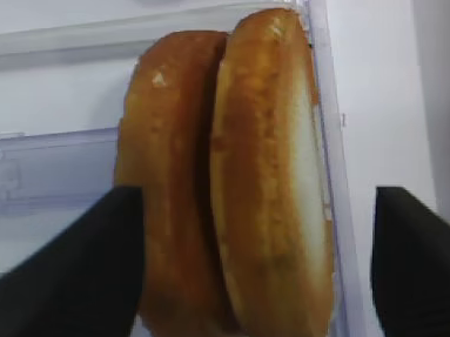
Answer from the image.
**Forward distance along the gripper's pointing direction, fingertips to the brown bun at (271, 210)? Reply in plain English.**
Only counting the approach direction, the brown bun at (271, 210) is forward of the fingertip plane by 0.3 inches.

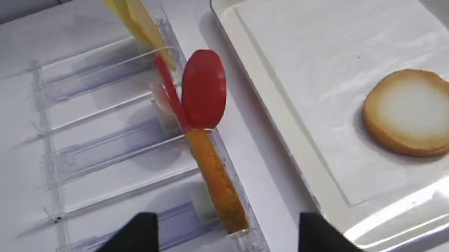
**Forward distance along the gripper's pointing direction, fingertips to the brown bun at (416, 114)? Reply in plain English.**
Only counting the approach direction, the brown bun at (416, 114) is forward of the fingertip plane by 10.3 inches.

